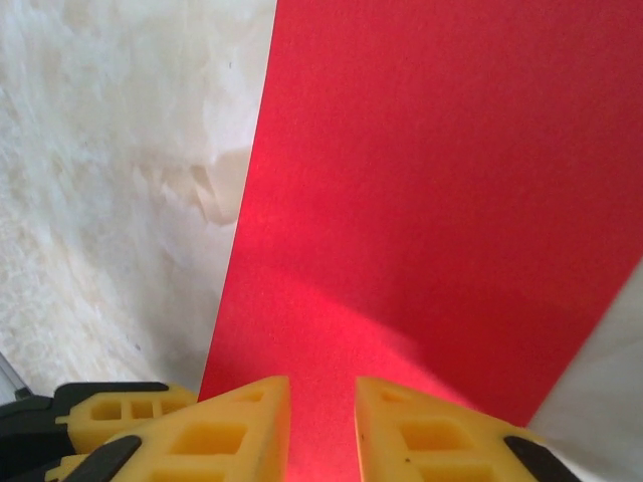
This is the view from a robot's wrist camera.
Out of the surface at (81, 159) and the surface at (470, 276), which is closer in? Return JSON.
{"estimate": "surface at (470, 276)"}
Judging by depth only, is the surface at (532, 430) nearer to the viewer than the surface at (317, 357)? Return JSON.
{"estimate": true}
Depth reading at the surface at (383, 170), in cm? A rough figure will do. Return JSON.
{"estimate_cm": 9}
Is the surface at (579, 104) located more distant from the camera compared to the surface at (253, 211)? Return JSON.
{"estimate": false}
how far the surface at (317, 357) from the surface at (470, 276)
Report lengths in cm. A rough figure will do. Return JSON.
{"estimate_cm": 6}
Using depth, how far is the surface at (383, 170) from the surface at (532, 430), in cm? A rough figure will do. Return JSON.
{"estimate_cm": 7}
